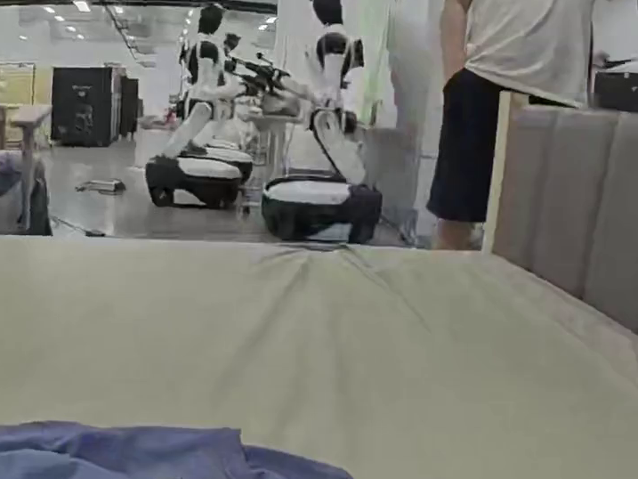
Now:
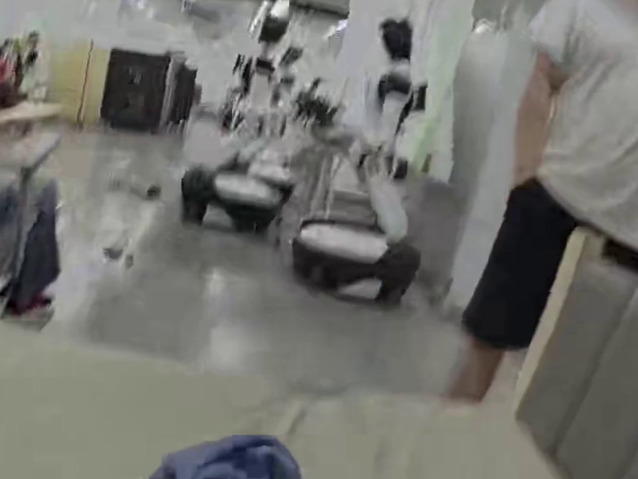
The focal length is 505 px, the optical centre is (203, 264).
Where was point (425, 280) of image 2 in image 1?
[391, 220]
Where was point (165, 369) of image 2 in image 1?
[187, 246]
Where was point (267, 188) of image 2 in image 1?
[227, 165]
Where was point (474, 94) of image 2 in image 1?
[406, 49]
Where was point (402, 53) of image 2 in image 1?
[334, 18]
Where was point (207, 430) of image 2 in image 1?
[237, 271]
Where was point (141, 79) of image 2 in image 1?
[86, 93]
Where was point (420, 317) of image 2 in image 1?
[391, 253]
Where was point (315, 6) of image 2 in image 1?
[244, 2]
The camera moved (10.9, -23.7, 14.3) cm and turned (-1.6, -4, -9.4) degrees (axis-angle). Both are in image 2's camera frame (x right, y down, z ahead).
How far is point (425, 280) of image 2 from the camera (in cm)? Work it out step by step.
Match in image 1: (391, 220)
Lens distortion: too large to triangulate
Depth: about 303.2 cm
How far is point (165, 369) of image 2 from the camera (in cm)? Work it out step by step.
Match in image 1: (187, 246)
Lens distortion: small
Corrected for the turn = (187, 246) rotated by (1.6, 4, 9.4) degrees = (226, 232)
Parallax in y = 232 - 369 = -137 px
Pixels from centre = 232 - 264 = -32 px
Depth = (focal length * move down - pixels from centre * move ahead) / parallax = (505 * (-23.7) - (-32) * 14.3) / (-137) = (-11968.5 - (-457.6)) / (-137) = -11510.9 / (-137) = 84.0 cm
